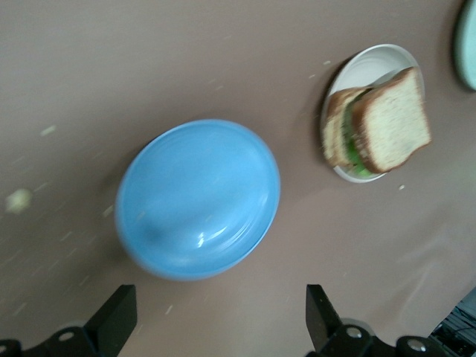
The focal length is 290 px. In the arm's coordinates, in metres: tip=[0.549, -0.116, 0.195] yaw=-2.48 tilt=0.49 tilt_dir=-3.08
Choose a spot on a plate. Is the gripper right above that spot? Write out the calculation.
Plate: at (197, 200)
Spot straight below the gripper: (161, 182)
Error right in the image: about 0.041 m
Error up in the image: about -0.031 m
Image right, in the arm's axes = (cos(yaw), sin(yaw)) = (cos(-2.48), sin(-2.48)) = (-0.789, -0.614)
Image up, in the arm's axes = (-sin(yaw), cos(yaw)) = (0.614, -0.789)
Move = error right * image right + error up * image up = 0.041 * (-0.789, -0.614) + (-0.031) * (0.614, -0.789) = (-0.051, -0.001) m
Target = tip + move = (0.549, -0.116) + (-0.051, -0.001) = (0.498, -0.117) m
Length of the move = sqrt((-0.051)^2 + (-0.001)^2) = 0.051 m
Lined up (within 0.02 m)? 0.051 >= 0.02, so no
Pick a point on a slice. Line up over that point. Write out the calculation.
Slice: at (390, 126)
Spot straight below the gripper: (161, 182)
Error right in the image: about 0.285 m
Error up in the image: about 0.048 m
Image right, in the arm's axes = (cos(yaw), sin(yaw)) = (cos(-2.48), sin(-2.48)) = (-0.789, -0.614)
Image up, in the arm's axes = (-sin(yaw), cos(yaw)) = (0.614, -0.789)
Move = error right * image right + error up * image up = 0.285 * (-0.789, -0.614) + 0.048 * (0.614, -0.789) = (-0.195, -0.213) m
Target = tip + move = (0.549, -0.116) + (-0.195, -0.213) = (0.354, -0.329) m
Length of the move = sqrt((-0.195)^2 + (-0.213)^2) = 0.289 m
Lined up to begin with (within 0.02 m)? 0.289 >= 0.02, so no
